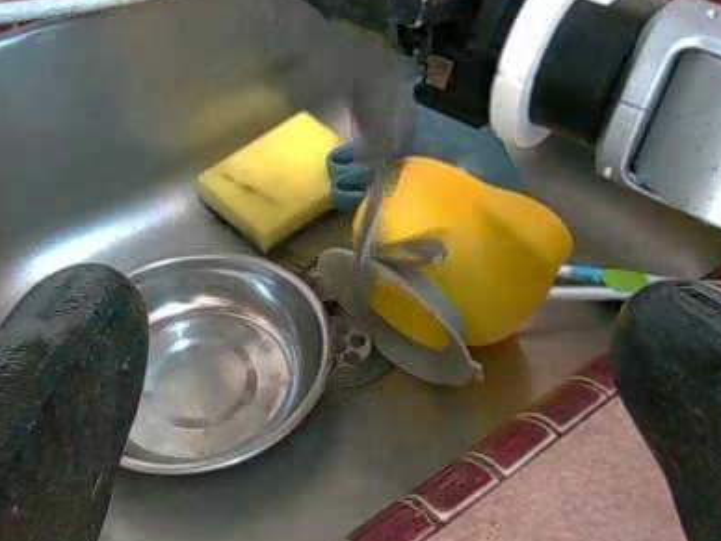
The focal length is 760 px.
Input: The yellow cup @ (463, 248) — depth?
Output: about 34 centimetres
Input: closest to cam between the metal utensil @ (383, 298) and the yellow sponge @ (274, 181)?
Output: the metal utensil
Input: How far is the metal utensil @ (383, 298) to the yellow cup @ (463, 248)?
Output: about 6 centimetres
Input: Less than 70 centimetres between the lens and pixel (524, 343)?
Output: yes
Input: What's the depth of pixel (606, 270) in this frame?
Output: about 43 centimetres
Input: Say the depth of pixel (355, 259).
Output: about 37 centimetres
